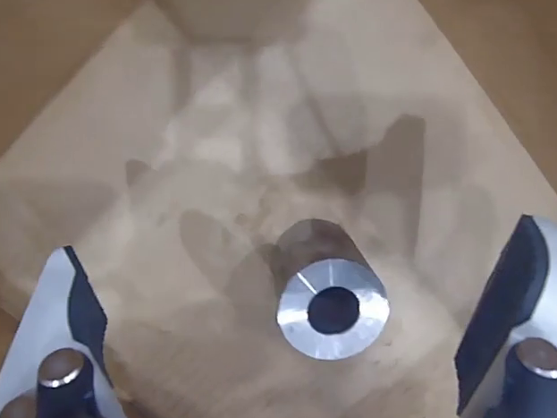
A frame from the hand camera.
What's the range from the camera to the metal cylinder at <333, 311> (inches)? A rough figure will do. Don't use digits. Six inches.
